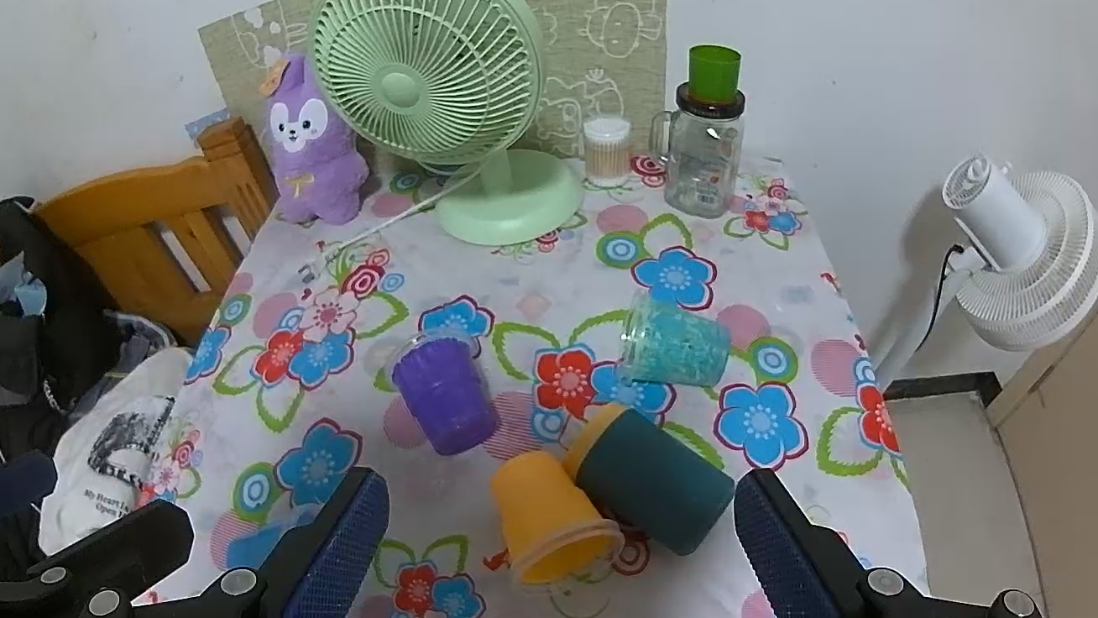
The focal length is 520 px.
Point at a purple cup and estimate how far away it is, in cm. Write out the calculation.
Position in the image: (446, 388)
Opposite edges: (418, 339), (472, 449)
Apparent span = √((472 − 418)² + (449 − 339)²) = 123 px
Physical span ≈ 9.4 cm
Distance = focal length × physical span ÷ apparent span = 520 × 9.4 ÷ 123 = 39.7 cm
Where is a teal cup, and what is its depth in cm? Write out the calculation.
Position in the image: (675, 339)
Opposite edges: (671, 384), (681, 308)
Apparent span = √((681 − 671)² + (384 − 308)²) = 77 px
Physical span ≈ 6.0 cm
Distance = focal length × physical span ÷ apparent span = 520 × 6.0 ÷ 77 = 40.5 cm
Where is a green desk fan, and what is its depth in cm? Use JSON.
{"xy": [431, 74], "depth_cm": 36.0}
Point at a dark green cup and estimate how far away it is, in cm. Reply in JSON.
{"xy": [654, 489], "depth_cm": 32.1}
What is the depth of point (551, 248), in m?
0.547
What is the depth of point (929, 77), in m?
0.514
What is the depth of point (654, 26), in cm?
52.0
